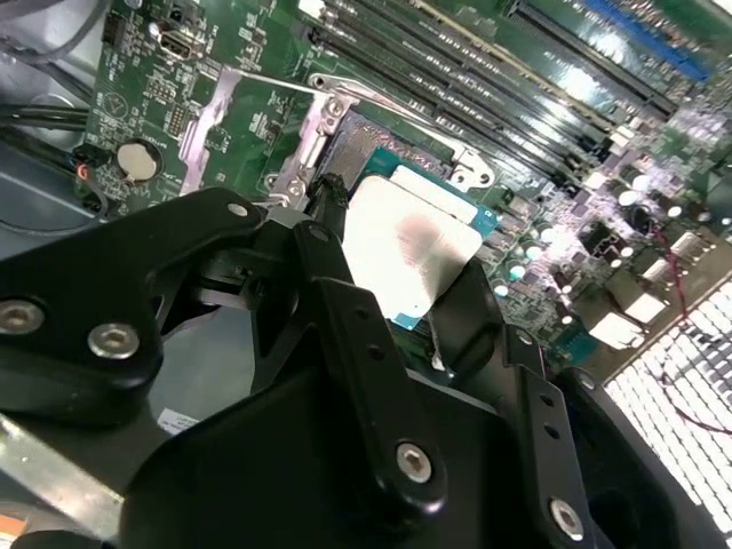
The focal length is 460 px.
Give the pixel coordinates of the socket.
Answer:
(382, 144)

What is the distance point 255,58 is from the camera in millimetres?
208

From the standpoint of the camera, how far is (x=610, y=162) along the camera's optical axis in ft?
0.676

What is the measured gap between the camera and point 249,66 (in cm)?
21.0

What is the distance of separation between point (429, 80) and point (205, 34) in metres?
0.104

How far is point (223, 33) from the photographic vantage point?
20.4 cm

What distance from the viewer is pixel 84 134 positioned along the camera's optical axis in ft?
0.813

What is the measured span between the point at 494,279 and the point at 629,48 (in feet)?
0.421

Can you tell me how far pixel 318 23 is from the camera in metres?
0.196

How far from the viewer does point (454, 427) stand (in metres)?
0.083

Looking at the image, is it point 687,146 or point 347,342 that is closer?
point 347,342

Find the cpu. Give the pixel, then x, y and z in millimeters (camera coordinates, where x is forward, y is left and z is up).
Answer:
(411, 246), at (146, -15, 8)

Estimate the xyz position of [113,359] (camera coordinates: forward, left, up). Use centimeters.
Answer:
(6.2, 3.4, -1.2)

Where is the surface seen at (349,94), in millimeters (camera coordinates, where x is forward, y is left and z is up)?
(211, 7, 82)

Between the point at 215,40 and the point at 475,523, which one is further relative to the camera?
the point at 215,40

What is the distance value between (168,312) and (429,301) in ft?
0.293

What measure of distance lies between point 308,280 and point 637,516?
8.0 centimetres

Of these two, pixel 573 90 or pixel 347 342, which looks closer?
pixel 347 342

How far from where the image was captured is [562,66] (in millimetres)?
201
